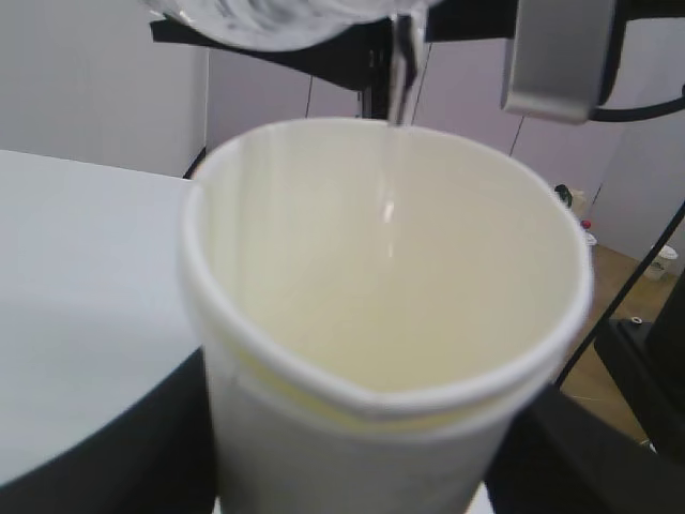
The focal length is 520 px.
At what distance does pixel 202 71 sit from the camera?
1.83 meters

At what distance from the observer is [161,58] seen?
1.38 m

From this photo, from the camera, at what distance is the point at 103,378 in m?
0.27

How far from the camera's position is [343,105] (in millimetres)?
1985

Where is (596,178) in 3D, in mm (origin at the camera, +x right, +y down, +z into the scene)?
(1057, -255, 2208)

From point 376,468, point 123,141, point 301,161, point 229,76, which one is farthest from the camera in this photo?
point 229,76

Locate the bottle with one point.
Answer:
[269,16]

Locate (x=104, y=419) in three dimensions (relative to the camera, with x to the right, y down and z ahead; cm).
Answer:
(-11.3, 8.6, 25.3)

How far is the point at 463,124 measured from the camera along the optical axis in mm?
2064

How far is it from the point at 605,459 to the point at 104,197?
1.434ft

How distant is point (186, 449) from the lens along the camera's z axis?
0.09 meters

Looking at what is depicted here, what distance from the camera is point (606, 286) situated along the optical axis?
2.08 metres

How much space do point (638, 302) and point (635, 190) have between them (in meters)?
0.48

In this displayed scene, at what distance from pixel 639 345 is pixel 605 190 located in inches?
83.91

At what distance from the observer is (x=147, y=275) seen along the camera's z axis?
356 mm

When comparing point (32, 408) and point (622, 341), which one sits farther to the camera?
point (622, 341)

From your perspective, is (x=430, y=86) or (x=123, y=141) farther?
(x=430, y=86)

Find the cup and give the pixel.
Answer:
(385,322)

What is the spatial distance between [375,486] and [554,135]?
2.26 metres
